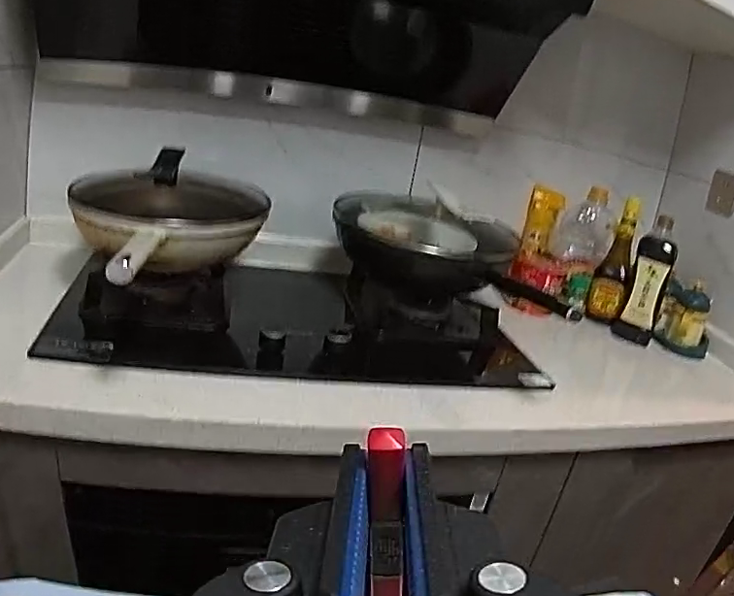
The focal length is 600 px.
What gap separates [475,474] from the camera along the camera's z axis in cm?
78.7

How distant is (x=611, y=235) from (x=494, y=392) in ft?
1.98

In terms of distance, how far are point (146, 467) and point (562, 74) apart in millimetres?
1127

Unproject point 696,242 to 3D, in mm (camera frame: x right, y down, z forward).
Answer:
(761, -132, 1231)

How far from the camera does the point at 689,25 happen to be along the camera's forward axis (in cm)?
99.6

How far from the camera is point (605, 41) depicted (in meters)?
1.20

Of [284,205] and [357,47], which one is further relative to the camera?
[284,205]

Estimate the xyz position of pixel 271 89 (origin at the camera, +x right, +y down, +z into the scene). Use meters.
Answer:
(-0.175, -0.378, 1.032)

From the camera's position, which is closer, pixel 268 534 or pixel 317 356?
pixel 268 534

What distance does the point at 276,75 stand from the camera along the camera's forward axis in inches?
39.92

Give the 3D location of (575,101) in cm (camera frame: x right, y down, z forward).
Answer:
(46.5, -44.3, 123.5)

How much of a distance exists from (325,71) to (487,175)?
1.421 feet

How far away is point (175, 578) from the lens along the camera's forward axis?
755 mm

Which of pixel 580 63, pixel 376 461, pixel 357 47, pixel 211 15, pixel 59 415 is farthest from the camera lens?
pixel 580 63

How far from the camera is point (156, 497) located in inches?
27.38

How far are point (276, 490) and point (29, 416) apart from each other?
1.046 feet

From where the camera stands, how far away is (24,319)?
30.52 inches

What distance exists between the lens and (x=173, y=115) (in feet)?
3.52

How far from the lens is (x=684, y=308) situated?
1119 mm

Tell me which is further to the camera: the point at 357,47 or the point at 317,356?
the point at 357,47

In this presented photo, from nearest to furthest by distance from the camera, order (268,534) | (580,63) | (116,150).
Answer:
1. (268,534)
2. (116,150)
3. (580,63)

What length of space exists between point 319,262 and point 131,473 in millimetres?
640

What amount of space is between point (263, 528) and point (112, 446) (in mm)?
233
